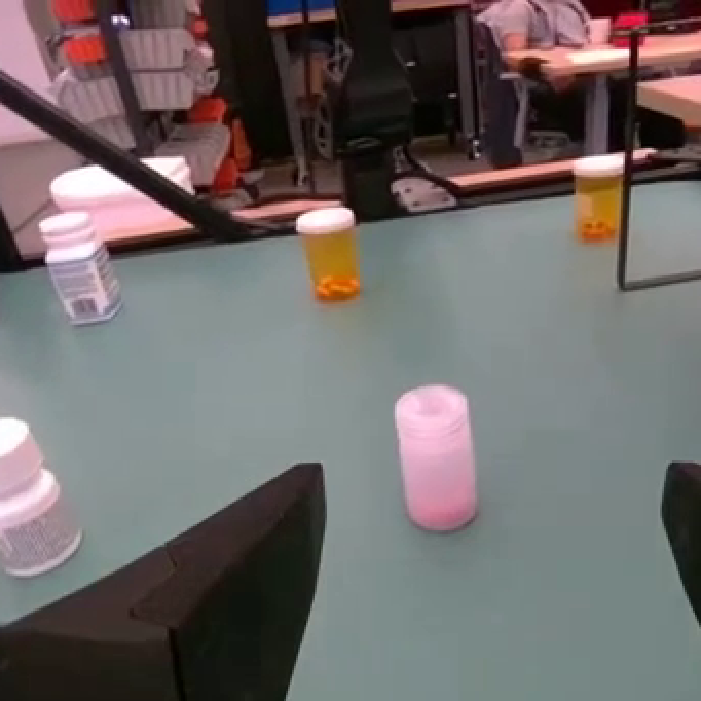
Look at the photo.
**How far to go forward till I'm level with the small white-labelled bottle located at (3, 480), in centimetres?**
approx. 15.0 cm

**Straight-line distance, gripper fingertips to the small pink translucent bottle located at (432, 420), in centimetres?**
approx. 16.9 cm

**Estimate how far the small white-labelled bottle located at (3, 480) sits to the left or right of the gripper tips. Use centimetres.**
left: 19.1 cm

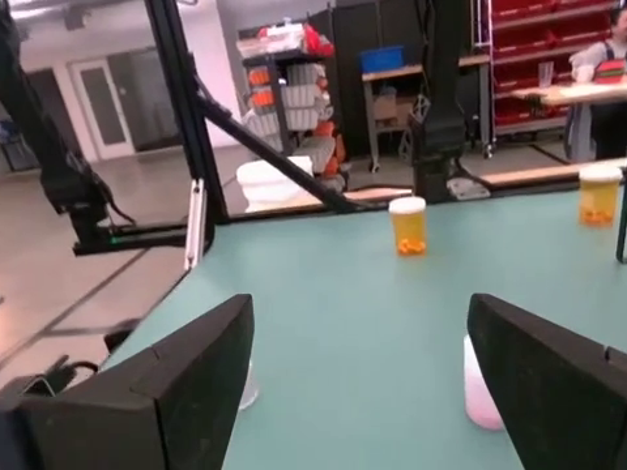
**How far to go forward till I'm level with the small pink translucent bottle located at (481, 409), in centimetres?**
approx. 12.2 cm

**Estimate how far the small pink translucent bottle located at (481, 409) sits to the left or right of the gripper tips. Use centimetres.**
right: 9.5 cm

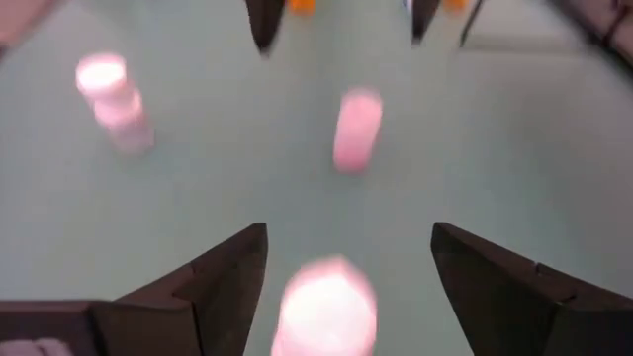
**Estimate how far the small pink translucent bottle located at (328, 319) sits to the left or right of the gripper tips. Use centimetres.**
left: 0.6 cm

